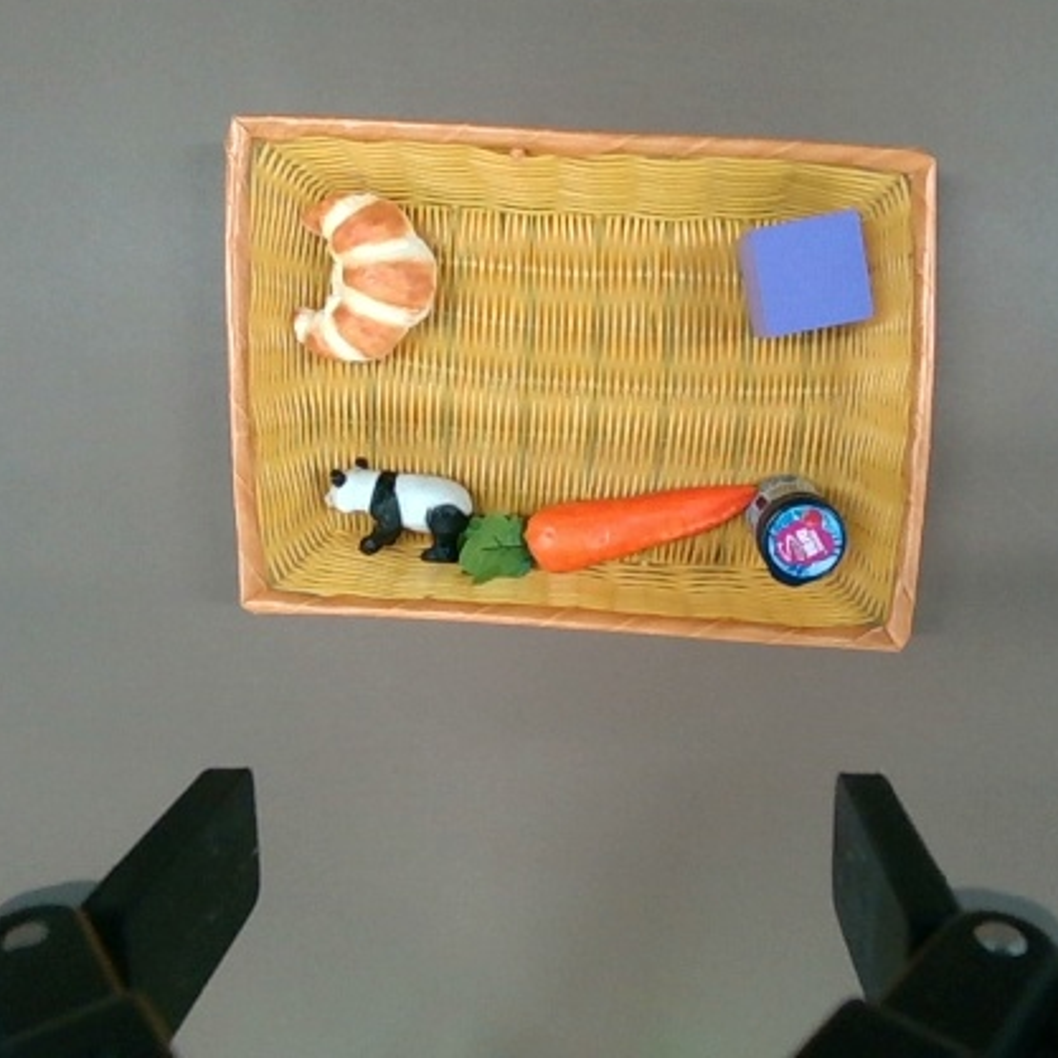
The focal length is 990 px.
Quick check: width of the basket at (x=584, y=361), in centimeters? approximately 28.2 cm
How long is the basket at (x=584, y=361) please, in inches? approximately 15.7 in
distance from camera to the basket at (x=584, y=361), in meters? approximately 0.613 m
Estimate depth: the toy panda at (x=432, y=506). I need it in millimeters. approximately 598 mm
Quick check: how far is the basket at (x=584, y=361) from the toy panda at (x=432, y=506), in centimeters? approximately 12.9 cm
